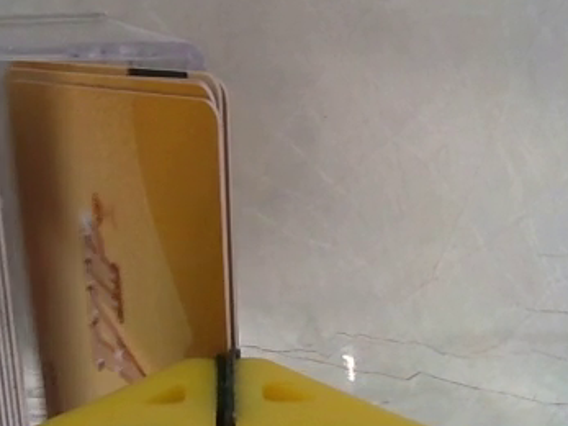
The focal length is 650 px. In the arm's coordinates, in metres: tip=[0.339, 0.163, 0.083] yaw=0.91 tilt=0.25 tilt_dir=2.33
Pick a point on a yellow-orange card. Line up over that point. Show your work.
Yellow-orange card: at (125, 231)
Spot straight below the gripper: (222, 364)
Error right in the picture ~ -0.016 m
Error up in the picture ~ 0.018 m
Picture right, in the arm's axes = (cos(yaw), sin(yaw)) = (cos(0.91), sin(0.91)) = (0.614, 0.790)
Picture up, in the arm's axes = (-sin(yaw), cos(yaw)) = (-0.790, 0.614)
Move = error right * picture right + error up * picture up = -0.016 * (0.614, 0.790) + 0.018 * (-0.790, 0.614) = (-0.024, -0.002) m
Goal = tip + move = (0.339, 0.163) + (-0.024, -0.002) = (0.315, 0.161) m
Distance to move = sqrt((-0.024)**2 + (-0.002)**2) = 0.024 m
Lined up before the move (within 0.02 m)? 0.024 >= 0.02, so no
